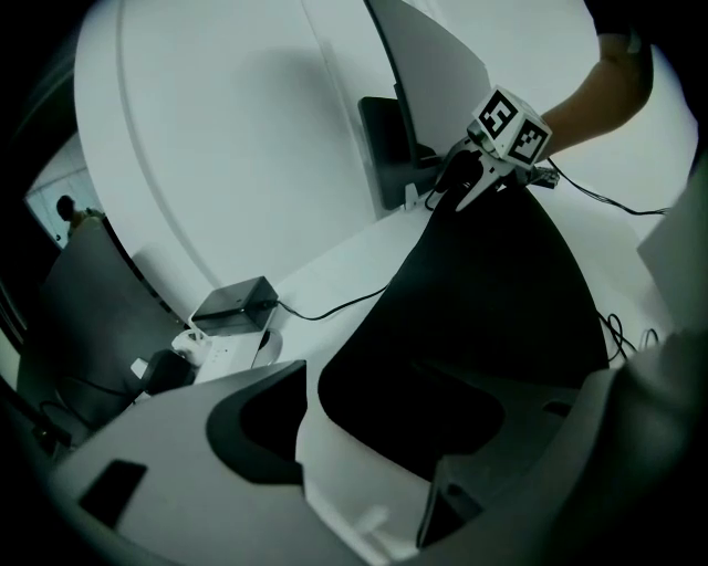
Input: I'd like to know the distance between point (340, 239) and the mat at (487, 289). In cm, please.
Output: ~36.2 cm.
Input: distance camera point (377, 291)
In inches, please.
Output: ~7.6 in.
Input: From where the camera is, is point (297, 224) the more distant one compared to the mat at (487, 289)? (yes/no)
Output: Yes.
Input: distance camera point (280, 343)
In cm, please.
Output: ~17.4 cm.
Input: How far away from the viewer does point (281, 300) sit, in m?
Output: ~0.237 m.
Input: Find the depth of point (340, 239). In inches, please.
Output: ~16.9 in.
